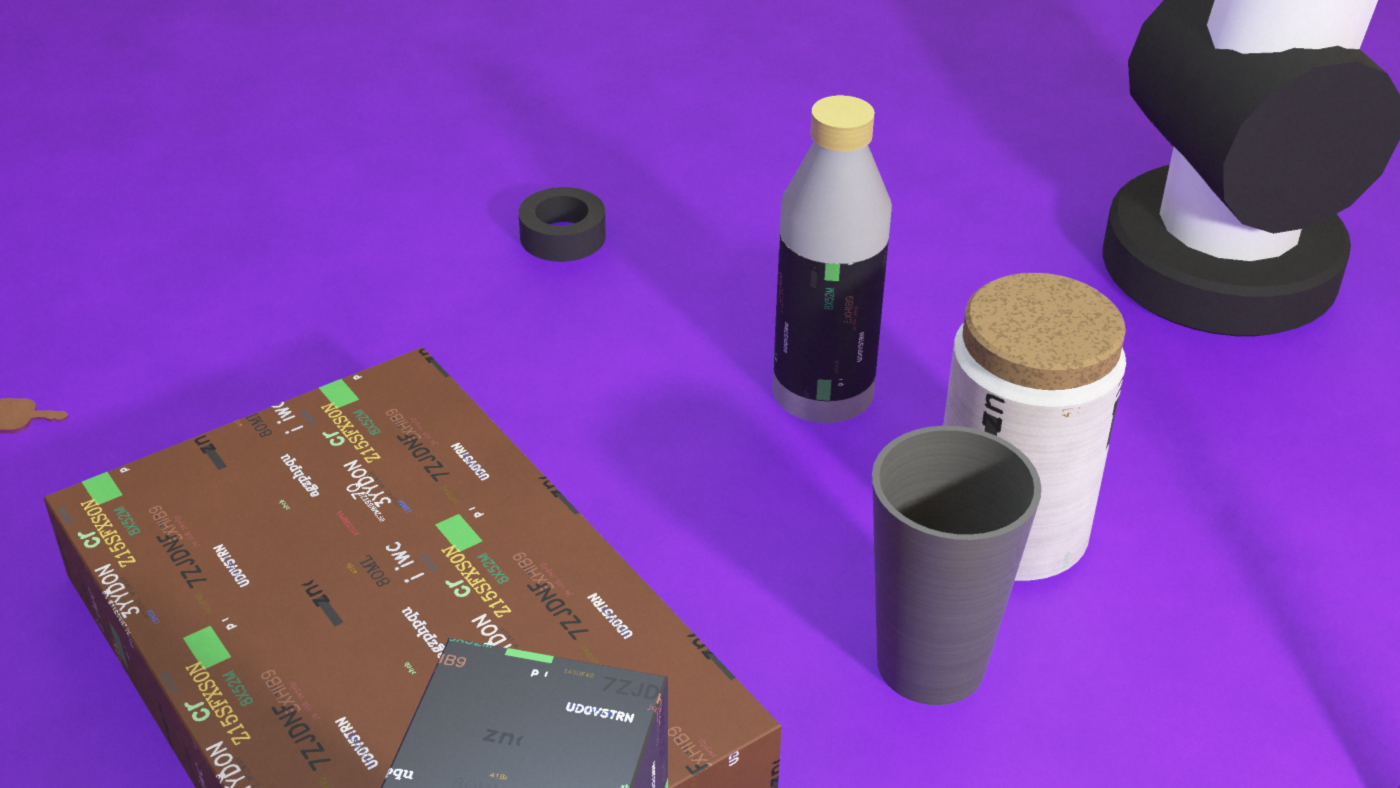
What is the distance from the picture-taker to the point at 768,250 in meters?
1.060

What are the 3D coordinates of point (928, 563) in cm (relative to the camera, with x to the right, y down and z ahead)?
(9.4, 6.9, 72.4)

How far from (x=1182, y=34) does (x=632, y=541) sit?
41.2cm

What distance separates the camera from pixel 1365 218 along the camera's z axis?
3.585ft

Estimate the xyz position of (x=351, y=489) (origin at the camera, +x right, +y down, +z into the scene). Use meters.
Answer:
(-0.161, 0.044, 0.817)

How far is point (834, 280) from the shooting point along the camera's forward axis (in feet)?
2.881

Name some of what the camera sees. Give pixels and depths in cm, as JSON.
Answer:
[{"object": "cup", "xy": [942, 572], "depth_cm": 72.5}, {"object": "jar", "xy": [1043, 397], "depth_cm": 77.3}]

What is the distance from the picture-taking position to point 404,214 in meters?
1.085

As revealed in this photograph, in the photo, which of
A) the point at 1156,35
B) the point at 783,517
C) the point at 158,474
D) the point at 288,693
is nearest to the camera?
the point at 288,693

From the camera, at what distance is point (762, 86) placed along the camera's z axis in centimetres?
121.0

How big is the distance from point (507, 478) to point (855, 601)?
0.572 ft

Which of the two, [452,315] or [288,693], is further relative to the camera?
[452,315]

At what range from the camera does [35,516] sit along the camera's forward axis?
877mm

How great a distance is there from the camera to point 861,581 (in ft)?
2.783

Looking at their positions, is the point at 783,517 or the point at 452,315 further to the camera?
the point at 452,315

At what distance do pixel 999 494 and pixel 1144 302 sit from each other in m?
0.292

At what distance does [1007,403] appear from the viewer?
2.551 ft

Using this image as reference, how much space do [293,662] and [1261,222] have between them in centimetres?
56.0
